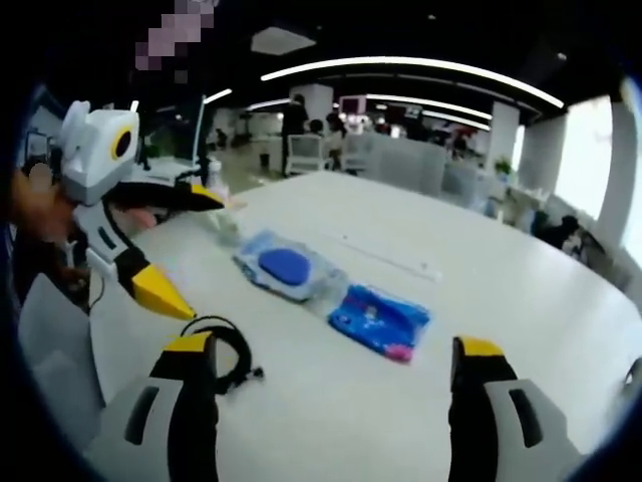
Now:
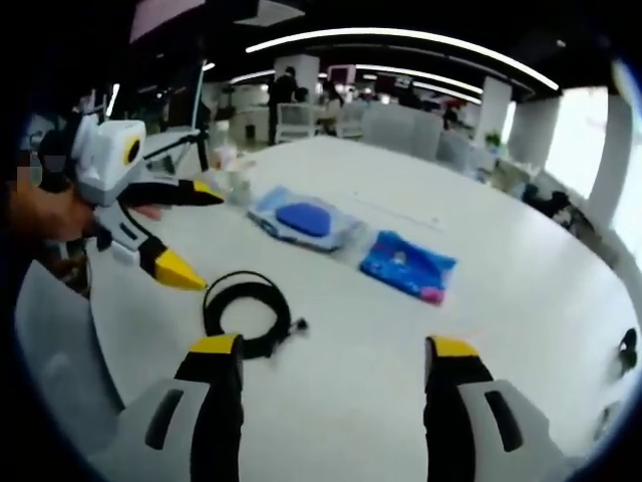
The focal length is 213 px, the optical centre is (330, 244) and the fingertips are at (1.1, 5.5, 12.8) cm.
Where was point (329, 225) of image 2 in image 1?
[307, 273]
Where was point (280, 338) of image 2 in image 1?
[237, 382]
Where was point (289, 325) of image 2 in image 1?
[248, 370]
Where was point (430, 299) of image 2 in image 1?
[397, 358]
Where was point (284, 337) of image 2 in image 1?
[241, 381]
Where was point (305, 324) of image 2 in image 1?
[262, 373]
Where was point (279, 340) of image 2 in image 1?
[235, 383]
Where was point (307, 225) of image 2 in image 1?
[284, 273]
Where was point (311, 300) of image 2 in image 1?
[274, 351]
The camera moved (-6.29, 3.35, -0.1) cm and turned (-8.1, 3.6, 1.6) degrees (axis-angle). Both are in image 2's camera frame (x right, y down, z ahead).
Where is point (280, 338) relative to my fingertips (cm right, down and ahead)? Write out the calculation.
Same point in image 1: (237, 382)
Lens distortion: too large to triangulate
Estimated depth ≈ 20.1 cm
Right of the camera ≈ -5.2 cm
Down from the camera ≈ 9.8 cm
From the fingertips = (right, down, depth) - fingertips = (-5.2, 9.8, 20.1) - (1.1, 5.5, 12.8) = (-6.3, 4.3, 7.3) cm
Between the fingers? no
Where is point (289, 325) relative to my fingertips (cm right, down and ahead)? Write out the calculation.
Same point in image 1: (248, 370)
Lens distortion: too large to triangulate
Estimated depth ≈ 22.0 cm
Right of the camera ≈ -4.6 cm
Down from the camera ≈ 9.0 cm
From the fingertips = (right, down, depth) - fingertips = (-4.6, 9.0, 22.0) - (1.1, 5.5, 12.8) = (-5.7, 3.5, 9.2) cm
Between the fingers? no
